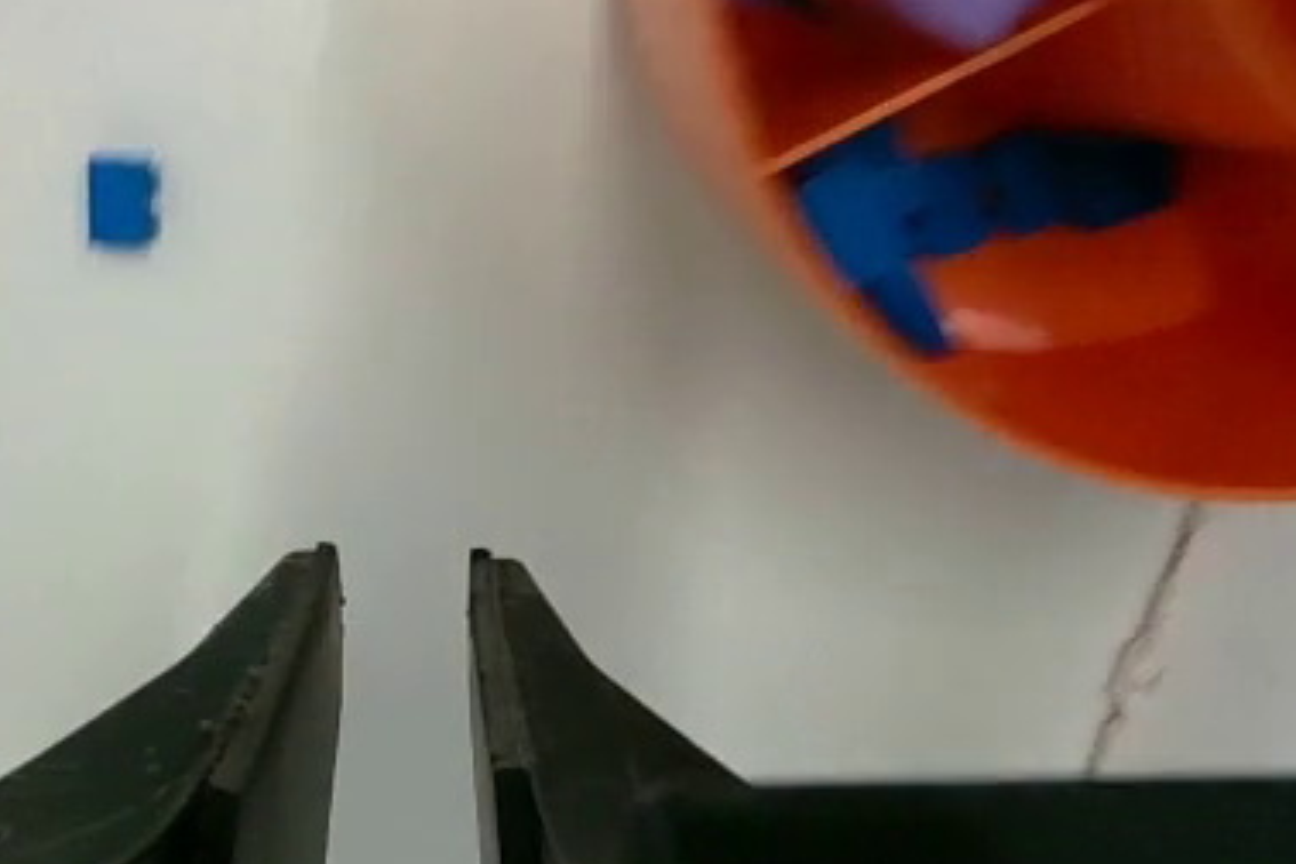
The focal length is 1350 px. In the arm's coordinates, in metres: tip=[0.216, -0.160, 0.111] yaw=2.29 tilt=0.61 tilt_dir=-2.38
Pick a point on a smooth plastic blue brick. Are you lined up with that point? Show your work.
Smooth plastic blue brick: pixel (118, 180)
Going straight down, the gripper lands at: (443, 368)
Gap right in the image ≈ -0.057 m
Gap up in the image ≈ 0.037 m
Image right, in the arm's axes = (cos(yaw), sin(yaw)) = (cos(2.29), sin(2.29)) = (-0.659, 0.752)
Image up, in the arm's axes = (-sin(yaw), cos(yaw)) = (-0.752, -0.659)
Move = gap right * image right + gap up * image up = -0.057 * (-0.659, 0.752) + 0.037 * (-0.752, -0.659) = (0.010, -0.067) m
Goal = tip + move = (0.216, -0.160) + (0.010, -0.067) = (0.226, -0.227) m
Distance to move = sqrt(0.010^2 + (-0.067)^2) = 0.068 m
Lined up (within 0.02 m)? 0.068 >= 0.02, so no
